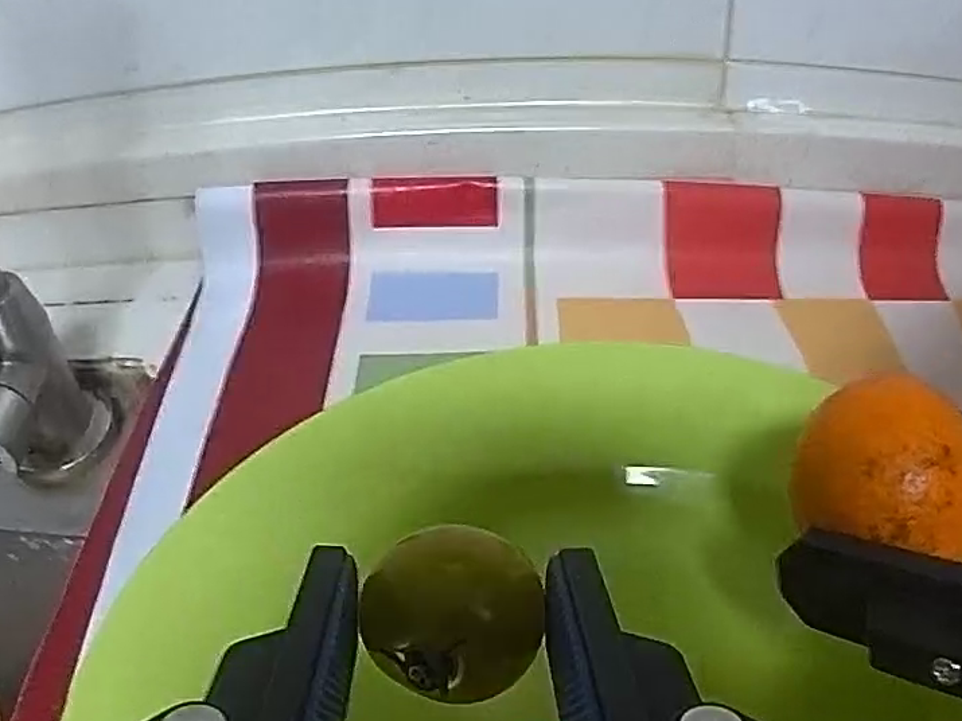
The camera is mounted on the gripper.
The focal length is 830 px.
[request] If one person said the tap near (53, 428) is left of the dark green fruit near (448, 611) and another said the dark green fruit near (448, 611) is left of the tap near (53, 428), which claim would be right, the second claim or the first claim?
[reply] the first claim
[request] Copying the photo's arrangement of the tap near (53, 428) and the dark green fruit near (448, 611) onto a shelf, which side would the tap near (53, 428) occupy, left or right?
[reply] left
[request] If one arm comes in from the left edge of the photo and another from the right, which arm is nearer to the large orange near (890, 466), left or right?
[reply] right
[request] If a depth map placed the tap near (53, 428) at the distance where the dark green fruit near (448, 611) really is, would the mapped distance for the tap near (53, 428) be too high or too low?
[reply] too low
[request] If I poke the large orange near (890, 466) on its left side, will it slide toward the centre of the photo?
[reply] no
